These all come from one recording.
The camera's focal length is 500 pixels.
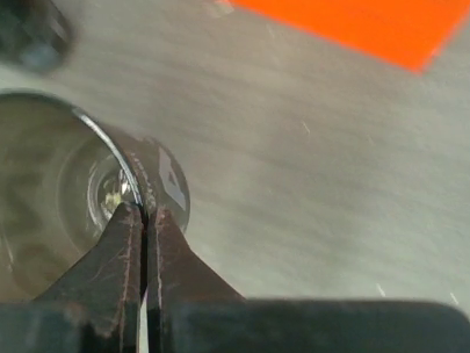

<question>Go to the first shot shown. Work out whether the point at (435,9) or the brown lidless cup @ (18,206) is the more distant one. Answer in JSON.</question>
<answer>{"result": "point at (435,9)"}</answer>
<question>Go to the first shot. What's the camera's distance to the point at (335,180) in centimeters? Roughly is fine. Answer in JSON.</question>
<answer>{"result_cm": 37}</answer>
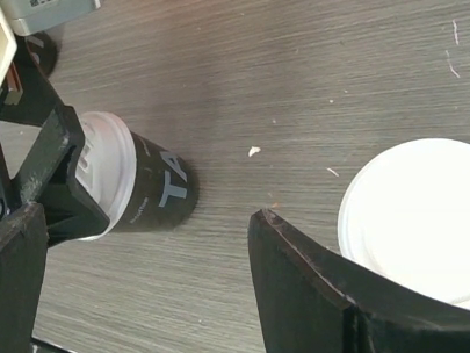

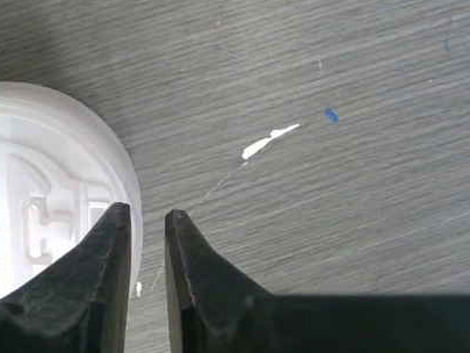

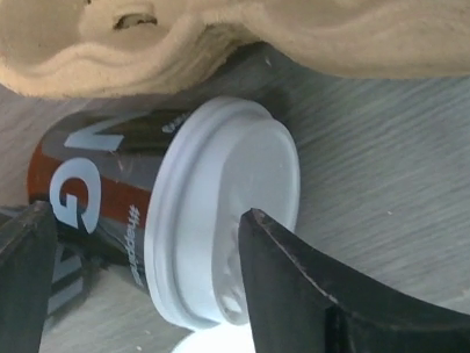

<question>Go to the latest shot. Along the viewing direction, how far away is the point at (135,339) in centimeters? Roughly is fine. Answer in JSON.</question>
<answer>{"result_cm": 27}</answer>
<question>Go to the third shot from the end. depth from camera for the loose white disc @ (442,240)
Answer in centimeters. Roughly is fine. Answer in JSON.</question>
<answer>{"result_cm": 27}</answer>
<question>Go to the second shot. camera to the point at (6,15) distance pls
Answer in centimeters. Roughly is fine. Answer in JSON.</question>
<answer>{"result_cm": 19}</answer>
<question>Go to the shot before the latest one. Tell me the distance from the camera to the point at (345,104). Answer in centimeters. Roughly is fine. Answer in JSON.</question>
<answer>{"result_cm": 22}</answer>
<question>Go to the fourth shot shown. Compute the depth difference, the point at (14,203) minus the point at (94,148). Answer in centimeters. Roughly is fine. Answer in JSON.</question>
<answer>{"result_cm": 11}</answer>
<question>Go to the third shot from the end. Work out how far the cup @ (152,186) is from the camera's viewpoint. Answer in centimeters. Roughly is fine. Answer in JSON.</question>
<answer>{"result_cm": 34}</answer>
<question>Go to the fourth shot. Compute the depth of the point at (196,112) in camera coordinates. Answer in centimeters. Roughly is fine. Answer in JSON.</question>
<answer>{"result_cm": 17}</answer>
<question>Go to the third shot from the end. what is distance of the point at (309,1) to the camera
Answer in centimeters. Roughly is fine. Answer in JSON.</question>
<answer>{"result_cm": 39}</answer>
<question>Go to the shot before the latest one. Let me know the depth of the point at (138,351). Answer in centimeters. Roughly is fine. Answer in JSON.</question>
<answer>{"result_cm": 24}</answer>
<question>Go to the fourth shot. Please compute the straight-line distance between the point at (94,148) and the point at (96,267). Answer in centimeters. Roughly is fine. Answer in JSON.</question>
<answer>{"result_cm": 11}</answer>
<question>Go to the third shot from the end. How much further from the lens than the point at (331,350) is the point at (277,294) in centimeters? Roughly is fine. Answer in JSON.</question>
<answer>{"result_cm": 3}</answer>
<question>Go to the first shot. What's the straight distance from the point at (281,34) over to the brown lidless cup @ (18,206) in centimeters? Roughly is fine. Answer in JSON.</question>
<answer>{"result_cm": 26}</answer>
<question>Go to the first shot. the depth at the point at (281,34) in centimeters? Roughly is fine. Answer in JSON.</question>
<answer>{"result_cm": 38}</answer>
